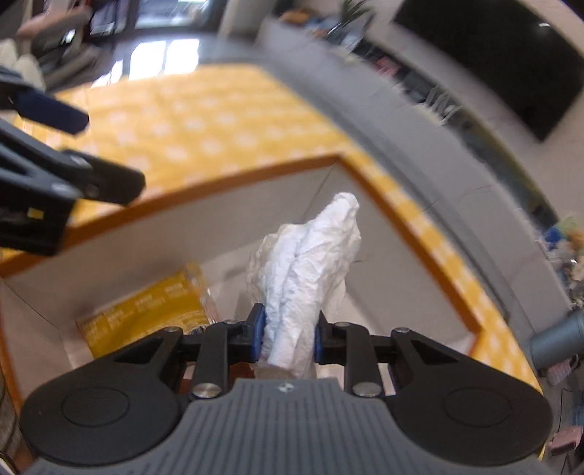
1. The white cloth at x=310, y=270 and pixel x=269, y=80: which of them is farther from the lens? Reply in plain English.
Pixel x=269, y=80 is deeper.
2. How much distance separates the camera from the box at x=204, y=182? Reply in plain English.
177 millimetres.
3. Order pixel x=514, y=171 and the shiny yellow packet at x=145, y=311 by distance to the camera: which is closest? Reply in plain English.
The shiny yellow packet at x=145, y=311 is in front.
